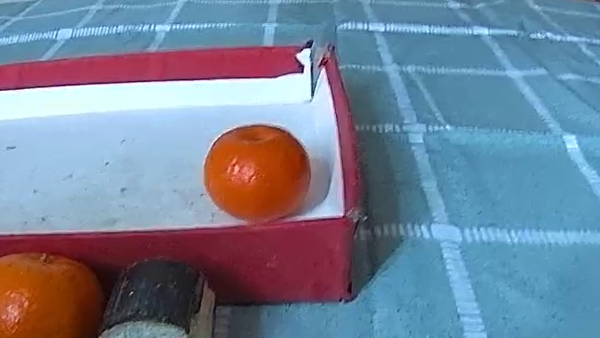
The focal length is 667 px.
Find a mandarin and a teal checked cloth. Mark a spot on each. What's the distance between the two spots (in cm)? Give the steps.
Mandarin: at (257, 171), depth ≈ 26.0 cm
Teal checked cloth: at (564, 267), depth ≈ 23.5 cm
Offset across the image ≈ 12.7 cm
Depth offset = 26.0 − 23.5 = 2.5 cm
Distance = √(offset across the image² + depth offset²) = √(12.7² + 2.5²) = 12.9 cm
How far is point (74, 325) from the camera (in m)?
0.193
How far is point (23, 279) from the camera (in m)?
0.195
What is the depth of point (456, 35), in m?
0.494
